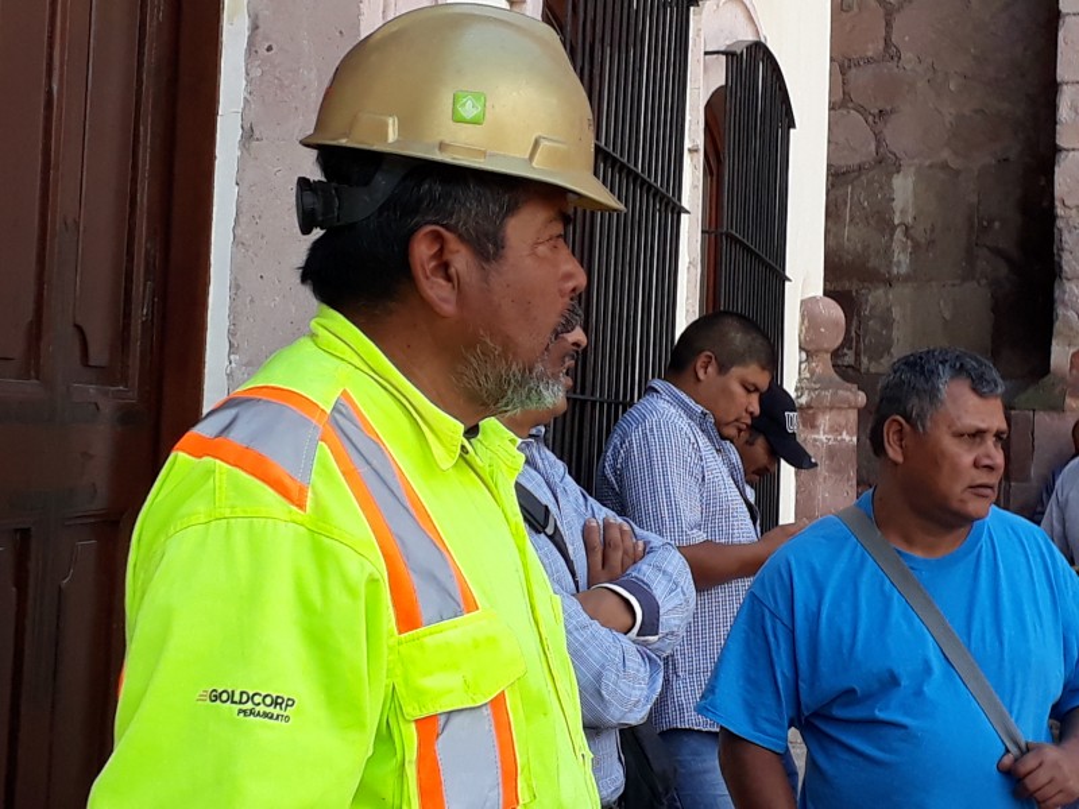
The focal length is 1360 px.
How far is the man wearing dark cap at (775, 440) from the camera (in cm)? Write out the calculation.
Opposite edges: (773, 380), (803, 470)
Physical size ≈ 30.1 cm
Size in the image = √((803 - 773)² + (470 - 380)²) = 95 px
Depth = focal length × physical size / size in the image = 1360 × 30.1 / 95 = 430.9 cm
